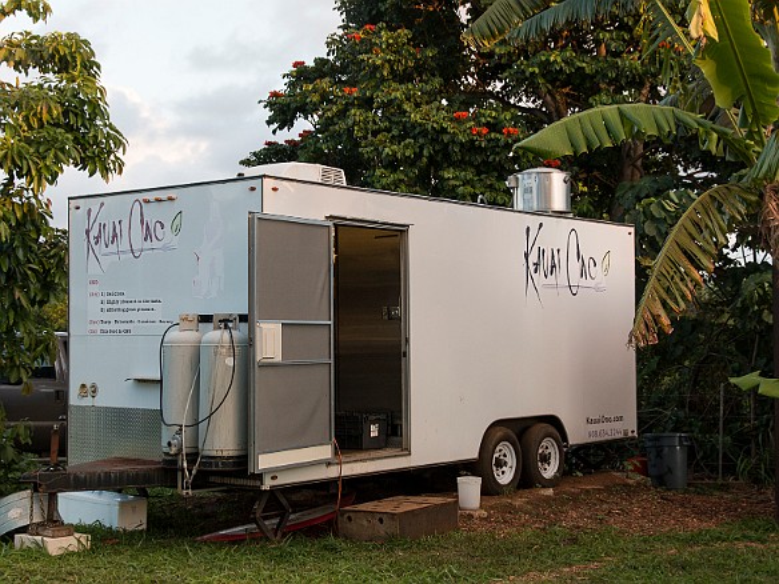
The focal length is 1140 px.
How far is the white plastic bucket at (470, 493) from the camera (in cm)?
1063.3
